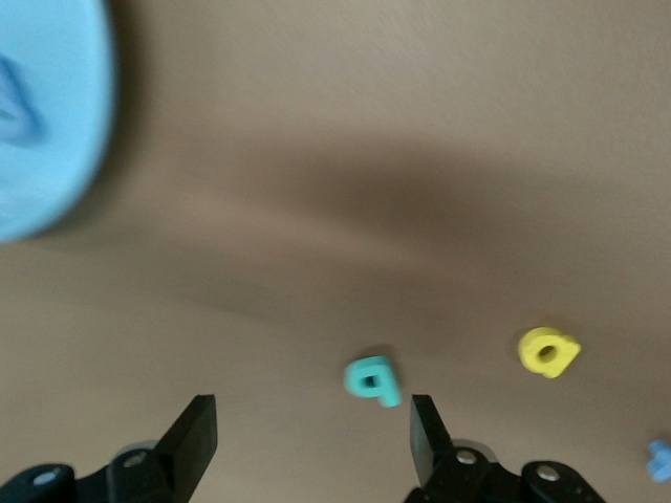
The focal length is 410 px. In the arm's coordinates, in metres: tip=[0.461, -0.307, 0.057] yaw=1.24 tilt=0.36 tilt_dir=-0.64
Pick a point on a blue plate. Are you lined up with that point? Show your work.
Blue plate: pixel (57, 52)
Spot straight below the gripper: (333, 318)
Gap right in the image ≈ -0.119 m
Gap up in the image ≈ 0.135 m
Image right, in the arm's axes = (cos(yaw), sin(yaw)) = (cos(1.24), sin(1.24)) = (0.325, 0.946)
Image up, in the arm's axes = (-sin(yaw), cos(yaw)) = (-0.946, 0.325)
Move = gap right · image right + gap up · image up = -0.119 · (0.325, 0.946) + 0.135 · (-0.946, 0.325) = (-0.166, -0.069) m
New position = tip + move = (0.461, -0.307) + (-0.166, -0.069) = (0.295, -0.376) m
Distance to move = √((-0.166)² + (-0.069)²) = 0.180 m
Lined up (within 0.02 m)? 0.180 ≥ 0.02, so no
